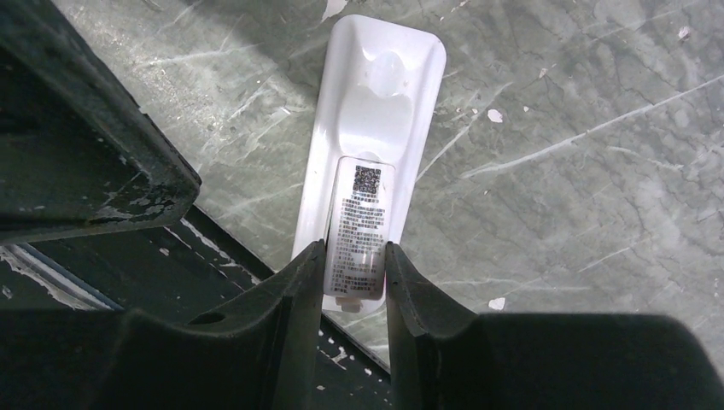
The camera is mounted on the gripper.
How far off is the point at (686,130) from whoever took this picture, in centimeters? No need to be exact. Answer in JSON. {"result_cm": 19}
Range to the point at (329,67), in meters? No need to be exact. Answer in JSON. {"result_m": 0.15}
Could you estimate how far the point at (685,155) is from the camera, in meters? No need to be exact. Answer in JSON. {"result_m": 0.19}
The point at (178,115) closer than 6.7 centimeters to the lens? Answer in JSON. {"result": false}
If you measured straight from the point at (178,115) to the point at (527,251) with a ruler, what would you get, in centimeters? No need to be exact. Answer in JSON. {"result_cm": 19}
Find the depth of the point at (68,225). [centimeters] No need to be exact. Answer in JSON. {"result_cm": 6}
